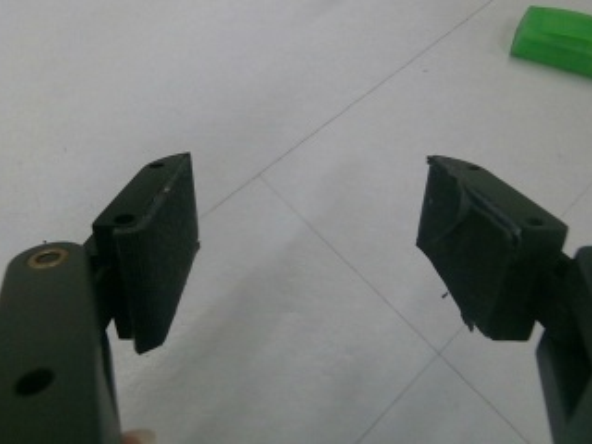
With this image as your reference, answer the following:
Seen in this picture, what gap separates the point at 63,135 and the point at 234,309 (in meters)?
0.106

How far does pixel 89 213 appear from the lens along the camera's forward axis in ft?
0.500

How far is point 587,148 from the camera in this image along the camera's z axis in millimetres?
171

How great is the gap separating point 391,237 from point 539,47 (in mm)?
116

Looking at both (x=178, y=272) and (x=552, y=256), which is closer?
(x=552, y=256)

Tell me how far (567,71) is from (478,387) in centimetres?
15.3

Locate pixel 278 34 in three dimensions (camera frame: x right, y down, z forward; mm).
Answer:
(-9, -92, 197)

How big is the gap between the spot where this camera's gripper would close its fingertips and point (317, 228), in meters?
0.046

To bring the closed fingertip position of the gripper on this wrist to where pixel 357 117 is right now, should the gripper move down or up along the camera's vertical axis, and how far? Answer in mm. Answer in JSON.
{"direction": "up", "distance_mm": 41}

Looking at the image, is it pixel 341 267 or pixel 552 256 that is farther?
pixel 341 267

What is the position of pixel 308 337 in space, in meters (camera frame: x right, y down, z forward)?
(0.004, 0.039, 0.136)

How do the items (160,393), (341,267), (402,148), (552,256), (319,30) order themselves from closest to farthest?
(552,256), (160,393), (341,267), (402,148), (319,30)

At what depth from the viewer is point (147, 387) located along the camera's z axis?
0.417ft

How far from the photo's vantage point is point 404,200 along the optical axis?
0.522 ft

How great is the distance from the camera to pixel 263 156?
0.166 meters

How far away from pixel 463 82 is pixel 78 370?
0.189 metres

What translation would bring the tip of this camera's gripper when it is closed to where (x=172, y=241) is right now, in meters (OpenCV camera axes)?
(-0.030, 0.009, -0.014)

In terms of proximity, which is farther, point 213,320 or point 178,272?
point 213,320

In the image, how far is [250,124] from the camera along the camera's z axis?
6.81 inches

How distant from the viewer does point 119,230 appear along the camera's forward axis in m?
0.075

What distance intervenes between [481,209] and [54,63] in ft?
0.643

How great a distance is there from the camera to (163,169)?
9.8cm

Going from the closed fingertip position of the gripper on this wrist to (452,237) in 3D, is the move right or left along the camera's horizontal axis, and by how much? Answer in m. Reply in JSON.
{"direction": "right", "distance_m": 0.037}

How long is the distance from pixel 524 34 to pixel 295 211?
133mm

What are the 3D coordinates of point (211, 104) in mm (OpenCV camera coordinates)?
(-37, -52, 177)

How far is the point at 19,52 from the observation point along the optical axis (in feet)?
0.614

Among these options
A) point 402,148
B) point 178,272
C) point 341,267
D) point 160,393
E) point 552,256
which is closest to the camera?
point 552,256
